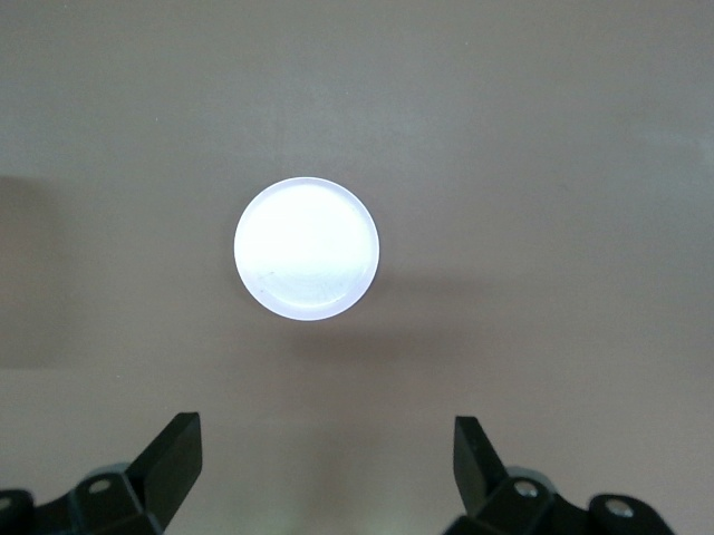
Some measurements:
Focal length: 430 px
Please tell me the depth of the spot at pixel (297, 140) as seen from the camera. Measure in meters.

0.545m

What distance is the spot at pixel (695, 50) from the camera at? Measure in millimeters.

539mm

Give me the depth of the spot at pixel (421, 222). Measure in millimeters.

567mm

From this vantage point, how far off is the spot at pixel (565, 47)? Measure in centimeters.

53.4cm

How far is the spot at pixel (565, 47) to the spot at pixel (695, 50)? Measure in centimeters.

16.6cm

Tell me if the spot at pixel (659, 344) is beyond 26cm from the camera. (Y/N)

Y

